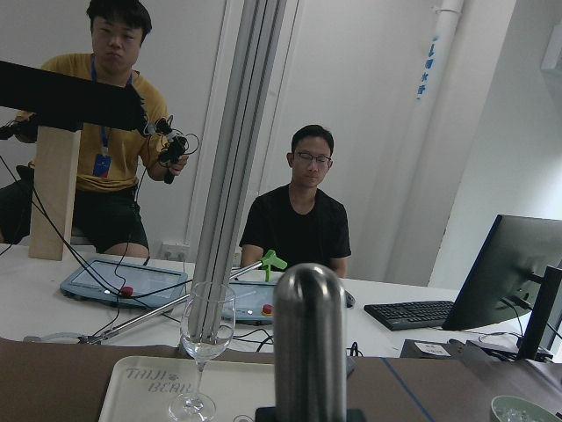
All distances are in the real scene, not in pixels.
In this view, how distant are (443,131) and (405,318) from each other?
4.879 feet

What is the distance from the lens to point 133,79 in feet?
5.57

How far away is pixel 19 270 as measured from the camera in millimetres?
1148

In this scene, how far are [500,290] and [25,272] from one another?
50.83 inches

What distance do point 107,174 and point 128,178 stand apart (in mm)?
99

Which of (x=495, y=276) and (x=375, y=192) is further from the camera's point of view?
(x=375, y=192)

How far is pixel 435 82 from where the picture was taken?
245.9 cm

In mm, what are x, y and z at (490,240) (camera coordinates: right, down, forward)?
(478, 62, 934)

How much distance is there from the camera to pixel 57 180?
120.7 cm

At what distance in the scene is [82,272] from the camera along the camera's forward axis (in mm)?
1151

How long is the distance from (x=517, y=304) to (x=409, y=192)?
1.55 meters

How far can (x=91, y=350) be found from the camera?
0.70 meters

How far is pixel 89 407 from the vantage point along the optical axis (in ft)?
1.90

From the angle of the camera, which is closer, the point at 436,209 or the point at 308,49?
the point at 436,209

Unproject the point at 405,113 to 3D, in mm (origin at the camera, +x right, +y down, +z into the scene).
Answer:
(822, -660, 2713)

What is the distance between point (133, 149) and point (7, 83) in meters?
0.69

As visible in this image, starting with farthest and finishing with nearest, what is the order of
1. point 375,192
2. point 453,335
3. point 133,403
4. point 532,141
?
point 375,192, point 532,141, point 453,335, point 133,403

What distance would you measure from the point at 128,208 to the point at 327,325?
1614mm

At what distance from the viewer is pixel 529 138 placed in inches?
91.46

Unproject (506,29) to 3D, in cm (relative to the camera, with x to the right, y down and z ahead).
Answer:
(116.5, -95.2, 210.7)

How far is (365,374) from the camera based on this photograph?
0.81m

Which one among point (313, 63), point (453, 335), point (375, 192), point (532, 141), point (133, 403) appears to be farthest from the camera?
point (375, 192)
